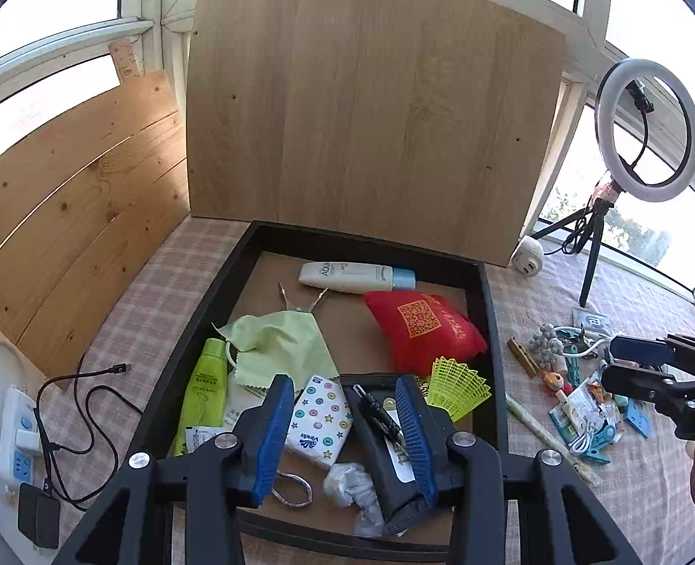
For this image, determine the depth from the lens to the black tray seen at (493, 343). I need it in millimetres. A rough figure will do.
It's about 288 mm away.
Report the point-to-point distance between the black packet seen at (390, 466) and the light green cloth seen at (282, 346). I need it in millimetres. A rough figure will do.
It comes to 150 mm.
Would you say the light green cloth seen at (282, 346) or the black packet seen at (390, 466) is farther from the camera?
The light green cloth lies farther out.
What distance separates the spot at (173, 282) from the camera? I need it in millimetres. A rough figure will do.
Approximately 370 mm.
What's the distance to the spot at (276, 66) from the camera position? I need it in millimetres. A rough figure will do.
Maybe 334 mm.
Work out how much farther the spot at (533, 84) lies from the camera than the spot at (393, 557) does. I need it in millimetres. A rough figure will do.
Roughly 149 mm farther from the camera.
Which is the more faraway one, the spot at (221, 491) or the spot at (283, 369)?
It's the spot at (283, 369).
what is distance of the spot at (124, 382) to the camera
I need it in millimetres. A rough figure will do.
The camera is 258 mm from the spot at (124, 382).
